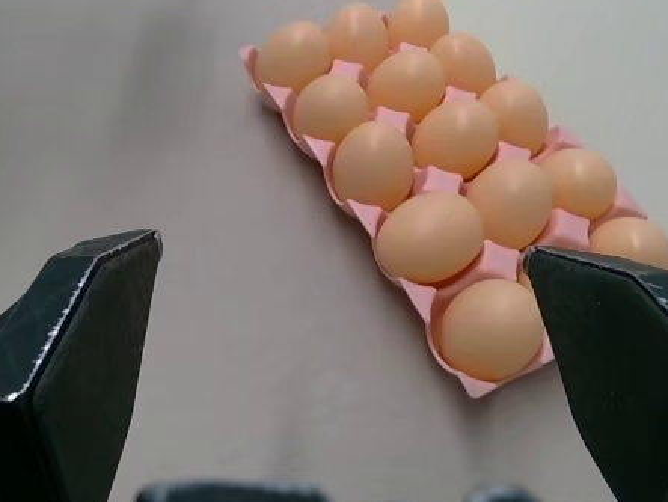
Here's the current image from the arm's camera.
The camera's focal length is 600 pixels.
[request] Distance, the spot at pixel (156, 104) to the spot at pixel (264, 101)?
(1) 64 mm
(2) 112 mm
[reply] 1
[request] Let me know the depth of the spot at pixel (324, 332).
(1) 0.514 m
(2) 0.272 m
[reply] 2
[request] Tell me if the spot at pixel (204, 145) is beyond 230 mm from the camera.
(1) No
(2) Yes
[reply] 2
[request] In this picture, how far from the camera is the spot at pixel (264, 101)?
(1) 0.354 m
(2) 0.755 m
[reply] 1
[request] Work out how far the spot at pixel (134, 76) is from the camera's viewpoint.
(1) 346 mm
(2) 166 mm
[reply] 1
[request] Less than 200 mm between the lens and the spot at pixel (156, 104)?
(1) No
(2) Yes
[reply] 1
